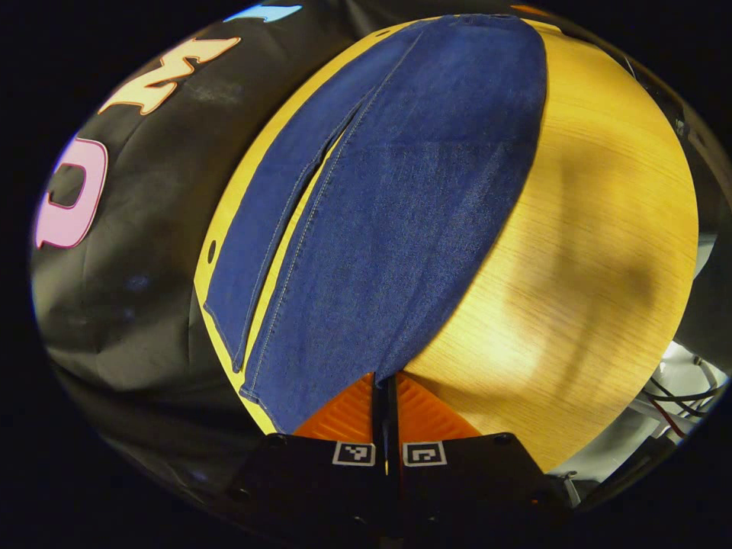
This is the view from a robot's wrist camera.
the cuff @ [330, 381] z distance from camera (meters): 0.167
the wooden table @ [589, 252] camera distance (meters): 0.077
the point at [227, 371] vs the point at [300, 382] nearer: point at [300, 382]
